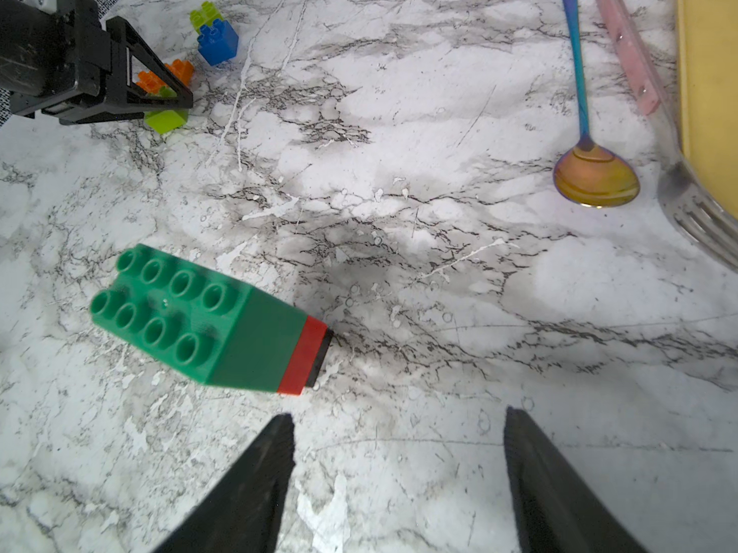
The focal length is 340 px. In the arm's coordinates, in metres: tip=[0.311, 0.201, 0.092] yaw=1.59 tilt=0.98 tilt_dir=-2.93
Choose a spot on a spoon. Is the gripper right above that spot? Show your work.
Spoon: pixel (594, 178)
Where the gripper would land: (444, 438)
Error right in the picture: about 0.090 m
Error up in the picture: about 0.114 m
Picture right, in the arm's axes = (cos(yaw), sin(yaw)) = (cos(1.59), sin(1.59)) = (-0.019, 1.000)
Picture up, in the arm's axes = (-sin(yaw), cos(yaw)) = (-1.000, -0.019)
Move = error right * picture right + error up * picture up = 0.090 * (-0.019, 1.000) + 0.114 * (-1.000, -0.019) = (-0.116, 0.088) m
New position = tip + move = (0.311, 0.201) + (-0.116, 0.088) = (0.195, 0.289) m
Distance to move = sqrt((-0.116)^2 + 0.088^2) = 0.146 m
Lined up (within 0.02 m)? 0.146 >= 0.02, so no
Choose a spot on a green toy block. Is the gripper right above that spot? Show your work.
Green toy block: pixel (238, 339)
Where the gripper would land: (444, 438)
Error right in the picture: about -0.053 m
Error up in the picture: about 0.026 m
Picture right, in the arm's axes = (cos(yaw), sin(yaw)) = (cos(1.59), sin(1.59)) = (-0.019, 1.000)
Picture up, in the arm's axes = (-sin(yaw), cos(yaw)) = (-1.000, -0.019)
Move = error right * picture right + error up * picture up = -0.053 * (-0.019, 1.000) + 0.026 * (-1.000, -0.019) = (-0.025, -0.053) m
New position = tip + move = (0.311, 0.201) + (-0.025, -0.053) = (0.286, 0.148) m
Distance to move = sqrt((-0.025)^2 + (-0.053)^2) = 0.059 m
Lined up (within 0.02 m)? 0.059 >= 0.02, so no
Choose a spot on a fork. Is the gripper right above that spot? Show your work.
Fork: pixel (698, 216)
Where the gripper would land: (444, 438)
Error right in the picture: about 0.131 m
Error up in the picture: about 0.089 m
Picture right, in the arm's axes = (cos(yaw), sin(yaw)) = (cos(1.59), sin(1.59)) = (-0.019, 1.000)
Picture up, in the arm's axes = (-sin(yaw), cos(yaw)) = (-1.000, -0.019)
Move = error right * picture right + error up * picture up = 0.131 * (-0.019, 1.000) + 0.089 * (-1.000, -0.019) = (-0.091, 0.129) m
New position = tip + move = (0.311, 0.201) + (-0.091, 0.129) = (0.220, 0.330) m
Distance to move = sqrt((-0.091)^2 + 0.129^2) = 0.158 m
Lined up (within 0.02 m)? 0.158 >= 0.02, so no
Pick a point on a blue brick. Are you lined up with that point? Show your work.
Blue brick: pixel (218, 37)
Where the gripper would land: (444, 438)
Error right in the picture: about -0.211 m
Error up in the picture: about 0.343 m
Picture right, in the arm's axes = (cos(yaw), sin(yaw)) = (cos(1.59), sin(1.59)) = (-0.019, 1.000)
Picture up, in the arm's axes = (-sin(yaw), cos(yaw)) = (-1.000, -0.019)
Move = error right * picture right + error up * picture up = -0.211 * (-0.019, 1.000) + 0.343 * (-1.000, -0.019) = (-0.339, -0.218) m
New position = tip + move = (0.311, 0.201) + (-0.339, -0.218) = (-0.028, -0.017) m
Distance to move = sqrt((-0.339)^2 + (-0.218)^2) = 0.403 m
Lined up (within 0.02 m)? 0.403 >= 0.02, so no
